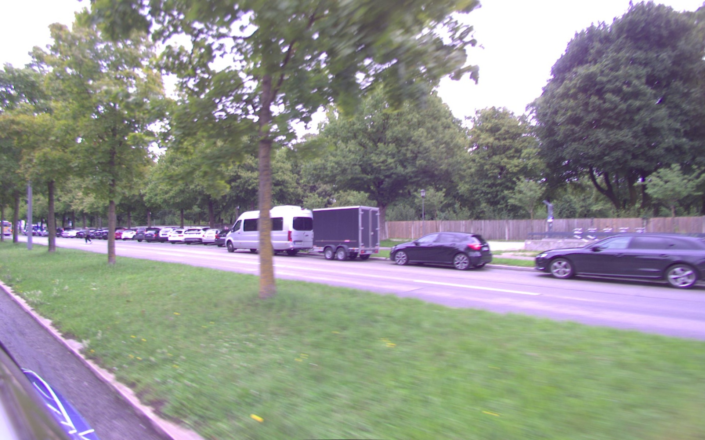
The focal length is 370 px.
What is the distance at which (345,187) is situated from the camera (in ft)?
94.0

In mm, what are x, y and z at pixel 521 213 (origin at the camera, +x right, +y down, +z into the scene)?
(18081, -537, 37950)

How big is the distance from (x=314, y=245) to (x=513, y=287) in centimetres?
1123

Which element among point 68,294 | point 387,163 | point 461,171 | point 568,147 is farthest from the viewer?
point 568,147

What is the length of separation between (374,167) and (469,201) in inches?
783

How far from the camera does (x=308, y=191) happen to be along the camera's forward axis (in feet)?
173

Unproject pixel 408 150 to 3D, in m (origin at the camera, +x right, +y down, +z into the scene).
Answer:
(3.72, -4.03, 22.14)

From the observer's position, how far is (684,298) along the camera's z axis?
309 inches

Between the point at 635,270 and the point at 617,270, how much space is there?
41 cm

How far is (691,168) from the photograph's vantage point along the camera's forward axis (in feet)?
90.1

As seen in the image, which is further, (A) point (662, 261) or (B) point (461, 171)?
(B) point (461, 171)

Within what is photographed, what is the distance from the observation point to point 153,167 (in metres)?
12.3

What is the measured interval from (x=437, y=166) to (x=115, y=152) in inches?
696

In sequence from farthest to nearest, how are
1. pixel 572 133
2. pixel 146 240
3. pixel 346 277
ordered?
pixel 146 240 > pixel 572 133 > pixel 346 277

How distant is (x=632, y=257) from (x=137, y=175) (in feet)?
49.3

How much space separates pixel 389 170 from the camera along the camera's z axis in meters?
23.2

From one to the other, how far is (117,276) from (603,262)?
13.7 m

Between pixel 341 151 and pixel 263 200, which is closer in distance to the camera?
pixel 263 200

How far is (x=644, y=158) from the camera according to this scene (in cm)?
2719

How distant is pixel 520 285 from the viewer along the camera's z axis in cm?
981

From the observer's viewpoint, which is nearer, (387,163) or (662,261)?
(662,261)

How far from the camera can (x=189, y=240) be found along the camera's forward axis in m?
35.0

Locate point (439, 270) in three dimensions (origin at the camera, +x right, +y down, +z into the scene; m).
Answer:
(3.55, 1.92, 14.06)
